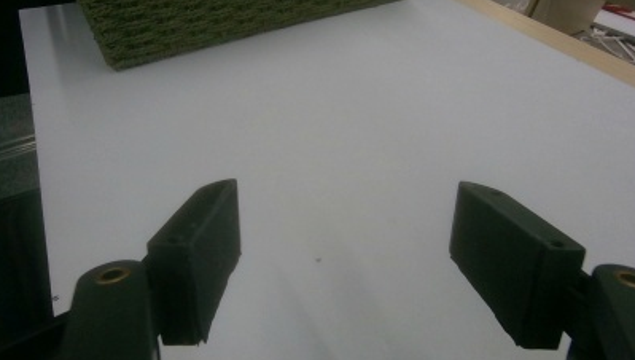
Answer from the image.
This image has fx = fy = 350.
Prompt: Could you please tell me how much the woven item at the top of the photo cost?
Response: I'm sorry, but its price can't be told from the photo.

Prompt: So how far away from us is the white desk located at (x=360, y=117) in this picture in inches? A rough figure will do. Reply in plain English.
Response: Roughly 12 in from the viewpoint.

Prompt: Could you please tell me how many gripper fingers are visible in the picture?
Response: Two gripper fingers.

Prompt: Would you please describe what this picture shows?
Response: The picture shows two dark gripper fingers over a mostly empty white surface, with a green woven item at the top edge and a light wooden strip at the upper right.

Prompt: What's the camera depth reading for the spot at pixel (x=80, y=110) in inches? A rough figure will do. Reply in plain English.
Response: Roughly 12 in.

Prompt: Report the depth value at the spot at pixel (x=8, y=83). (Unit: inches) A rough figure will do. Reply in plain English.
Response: 45 in or so.

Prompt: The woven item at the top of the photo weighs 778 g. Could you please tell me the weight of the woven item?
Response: It weighs 778 g.

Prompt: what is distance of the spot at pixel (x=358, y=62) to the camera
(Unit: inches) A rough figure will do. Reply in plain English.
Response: 14 in or so.

